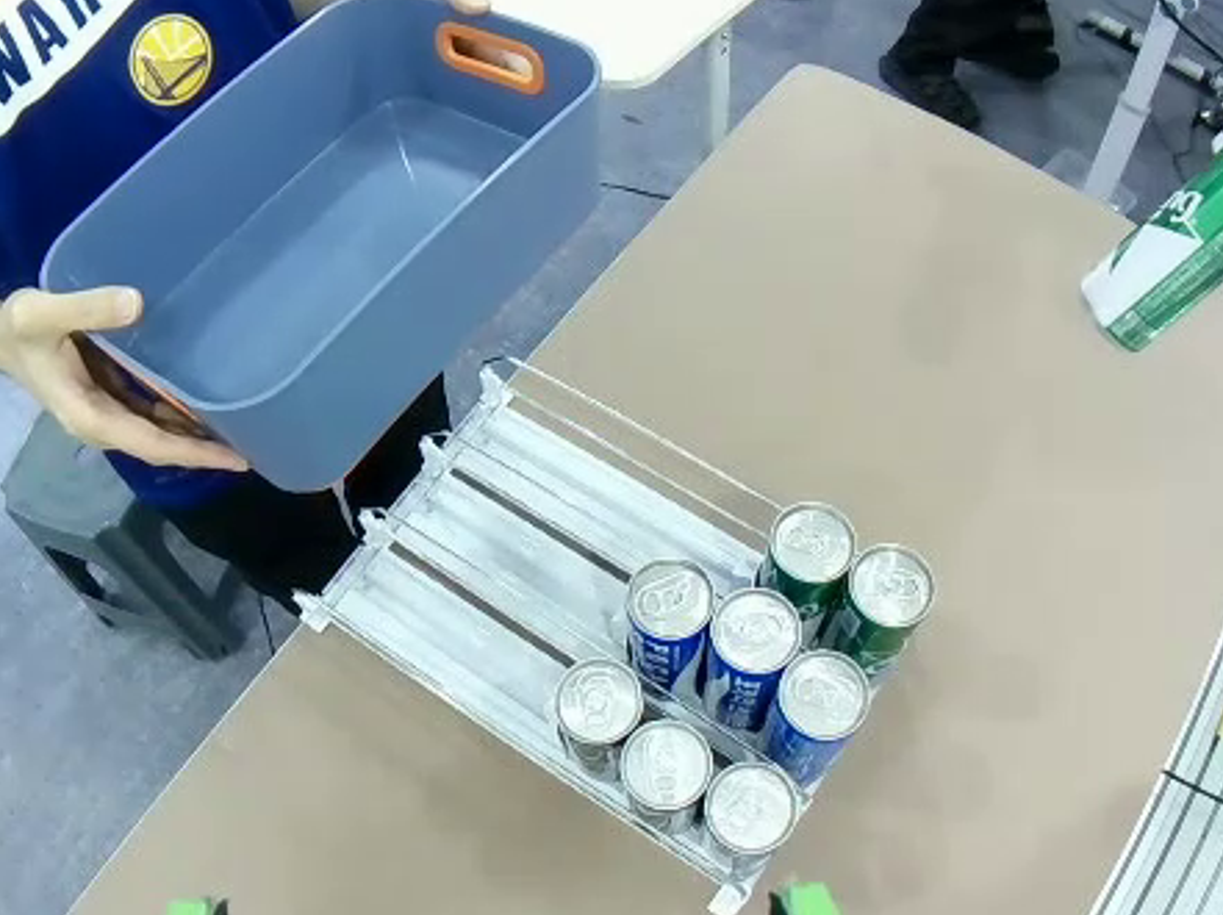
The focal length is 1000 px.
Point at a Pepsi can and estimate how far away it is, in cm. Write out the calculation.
Location: (669, 591)
Edge pixels: (630, 625), (708, 625)
Size in pixels = 708 − 630 = 78 px
Real size ≈ 4.4 cm
Distance = focal length × real size / size in pixels = 1000 × 4.4 / 78 = 56.4 cm
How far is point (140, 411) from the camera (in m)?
0.524
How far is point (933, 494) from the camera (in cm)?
71.3
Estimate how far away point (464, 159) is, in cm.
59.0
